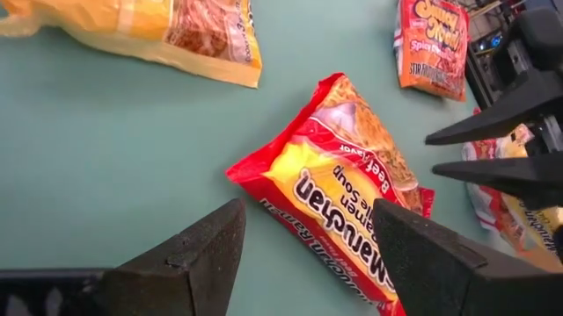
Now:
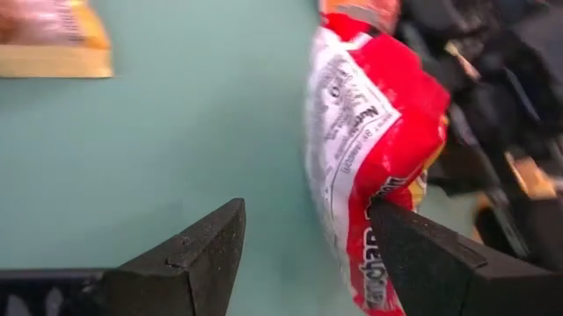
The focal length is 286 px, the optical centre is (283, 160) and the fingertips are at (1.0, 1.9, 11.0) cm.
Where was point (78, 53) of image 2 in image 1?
[246, 69]
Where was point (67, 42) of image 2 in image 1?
[243, 61]
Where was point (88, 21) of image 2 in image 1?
[254, 48]
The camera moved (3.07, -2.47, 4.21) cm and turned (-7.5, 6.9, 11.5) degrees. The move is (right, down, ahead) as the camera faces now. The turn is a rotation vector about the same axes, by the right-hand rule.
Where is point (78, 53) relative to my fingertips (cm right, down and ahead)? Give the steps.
In image 1: (246, 69)
Lens distortion: small
Without the rotation = (246, 69) rotated by (7.5, -6.9, -11.5) degrees = (185, 36)
Disparity in x = 185 - 78 = 107 px
Pixels from centre = 185 - 283 = -98 px
Depth = (focal length * move right - pixels from centre * move ahead) / disparity = (286 * 3.07 - (-98) * 4.21) / 107 = (878.02 - (-412.58)) / 107 = 1290.6 / 107 = 12.1 cm
Right of the camera = (x - centre x) * depth / focal length = (78 - 283) * 12.1 / 286 = -8.7 cm
Down from the camera = (y - centre y) * depth / focal length = (53 - 160) * 12.1 / 286 = -4.5 cm
From the fingertips = (right, down, depth) - fingertips = (-8.7, -4.5, 12.1) - (1.0, 1.9, 11.0) = (-9.7, -6.4, 1.1) cm
Is that point where the fingertips would close? no
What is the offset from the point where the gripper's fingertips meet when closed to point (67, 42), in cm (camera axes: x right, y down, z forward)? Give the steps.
In image 1: (243, 61)
Lens distortion: small
Without the rotation = (243, 61) rotated by (7.5, -6.9, -11.5) degrees = (179, 28)
Disparity in x = 179 - 67 = 112 px
Pixels from centre = 179 - 283 = -104 px
Depth = (focal length * move right - pixels from centre * move ahead) / disparity = (286 * 3.07 - (-104) * 4.21) / 112 = (878.02 - (-437.84)) / 112 = 1315.86 / 112 = 11.7 cm
Right of the camera ~ -9.0 cm
Down from the camera ~ -5.0 cm
From the fingertips = (right, down, depth) - fingertips = (-9.0, -5.0, 11.7) - (1.0, 1.9, 11.0) = (-10.0, -6.9, 0.7) cm
Is that point where the fingertips would close? no
